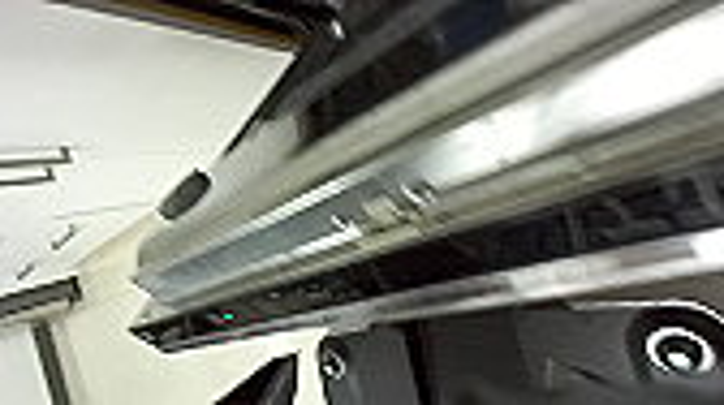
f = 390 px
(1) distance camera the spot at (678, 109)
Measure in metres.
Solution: Close to 0.179m.
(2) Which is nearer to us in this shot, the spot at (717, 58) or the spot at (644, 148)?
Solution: The spot at (717, 58), by the look of it.
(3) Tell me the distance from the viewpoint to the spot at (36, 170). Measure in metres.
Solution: It's 0.857m away.
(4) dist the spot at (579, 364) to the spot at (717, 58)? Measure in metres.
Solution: Somewhere around 0.438m.
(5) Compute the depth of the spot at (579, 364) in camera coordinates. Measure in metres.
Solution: 0.489m.
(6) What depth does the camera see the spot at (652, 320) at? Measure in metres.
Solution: Somewhere near 0.436m.
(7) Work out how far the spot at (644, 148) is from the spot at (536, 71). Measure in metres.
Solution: I'd say 0.064m.
